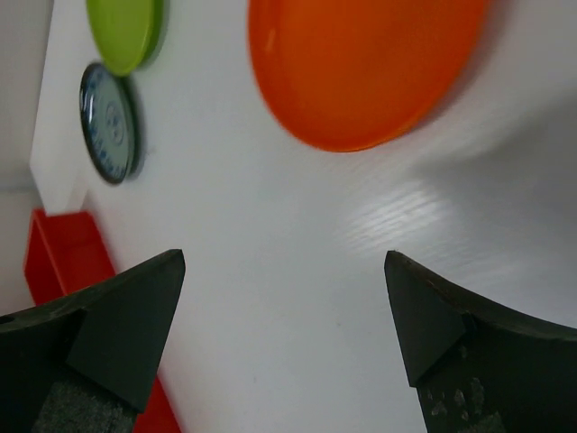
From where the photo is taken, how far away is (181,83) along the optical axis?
334mm

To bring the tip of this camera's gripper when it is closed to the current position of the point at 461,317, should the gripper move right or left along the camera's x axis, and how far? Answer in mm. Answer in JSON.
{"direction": "right", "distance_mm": 44}

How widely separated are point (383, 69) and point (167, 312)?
6.37 inches

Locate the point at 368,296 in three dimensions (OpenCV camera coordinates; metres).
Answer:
(0.048, 0.055, 0.237)

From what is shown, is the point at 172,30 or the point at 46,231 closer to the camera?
the point at 172,30

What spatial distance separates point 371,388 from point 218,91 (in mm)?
263

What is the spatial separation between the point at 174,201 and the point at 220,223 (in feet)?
0.280

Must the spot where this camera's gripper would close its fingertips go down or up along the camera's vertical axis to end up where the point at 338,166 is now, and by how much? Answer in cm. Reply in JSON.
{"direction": "up", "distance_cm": 5.0}

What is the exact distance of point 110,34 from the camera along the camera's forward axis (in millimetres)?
396

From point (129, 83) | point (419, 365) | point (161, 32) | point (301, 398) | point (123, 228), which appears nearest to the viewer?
point (419, 365)

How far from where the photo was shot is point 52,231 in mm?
533

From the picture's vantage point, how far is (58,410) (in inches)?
2.91

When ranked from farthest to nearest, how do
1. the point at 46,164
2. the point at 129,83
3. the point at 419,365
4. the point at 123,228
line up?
the point at 46,164
the point at 123,228
the point at 129,83
the point at 419,365

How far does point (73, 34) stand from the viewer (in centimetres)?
48.8

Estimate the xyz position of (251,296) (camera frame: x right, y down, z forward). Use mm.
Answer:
(-42, 76, 329)

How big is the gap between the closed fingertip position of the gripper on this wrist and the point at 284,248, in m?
0.135

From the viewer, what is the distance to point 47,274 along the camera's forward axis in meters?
0.720

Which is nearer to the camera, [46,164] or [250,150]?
[250,150]

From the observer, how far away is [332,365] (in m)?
0.275

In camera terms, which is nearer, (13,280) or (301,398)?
(301,398)

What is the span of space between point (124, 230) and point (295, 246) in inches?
13.32

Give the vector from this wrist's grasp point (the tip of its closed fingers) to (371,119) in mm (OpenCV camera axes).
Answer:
(49, -73, 51)

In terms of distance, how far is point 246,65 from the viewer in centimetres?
27.0

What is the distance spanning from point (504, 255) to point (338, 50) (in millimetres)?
146

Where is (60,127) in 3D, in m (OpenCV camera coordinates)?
(-0.412, -0.151, 0.612)

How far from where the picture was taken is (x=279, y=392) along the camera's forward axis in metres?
0.330

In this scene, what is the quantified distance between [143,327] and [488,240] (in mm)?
162
